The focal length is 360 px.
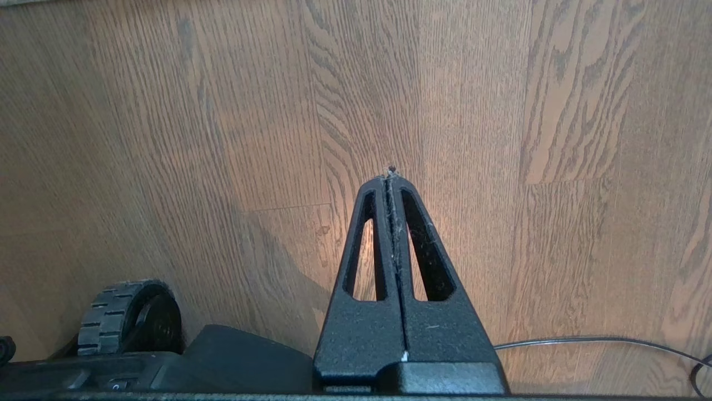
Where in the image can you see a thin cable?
(601,340)

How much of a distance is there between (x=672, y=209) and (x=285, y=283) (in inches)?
21.78

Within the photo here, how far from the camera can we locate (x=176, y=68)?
0.416 m

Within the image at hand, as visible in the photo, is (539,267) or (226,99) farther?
(539,267)

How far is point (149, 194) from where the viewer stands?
48.0 centimetres

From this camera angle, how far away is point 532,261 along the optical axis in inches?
19.95

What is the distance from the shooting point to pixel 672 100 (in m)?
0.426

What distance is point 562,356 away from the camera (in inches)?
22.82

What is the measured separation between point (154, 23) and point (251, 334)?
1.364 ft

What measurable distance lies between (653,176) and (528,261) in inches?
7.56

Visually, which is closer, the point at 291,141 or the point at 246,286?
the point at 291,141

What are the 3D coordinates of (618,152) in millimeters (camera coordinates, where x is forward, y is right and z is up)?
(449, 335, 68)

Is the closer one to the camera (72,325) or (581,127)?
(581,127)

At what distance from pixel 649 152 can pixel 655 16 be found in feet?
0.522

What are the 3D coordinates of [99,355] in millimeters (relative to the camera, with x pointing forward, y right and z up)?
(416, -299, -174)

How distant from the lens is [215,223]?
19.51 inches

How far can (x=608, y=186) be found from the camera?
46.5 centimetres

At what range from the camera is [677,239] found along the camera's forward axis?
0.503 metres
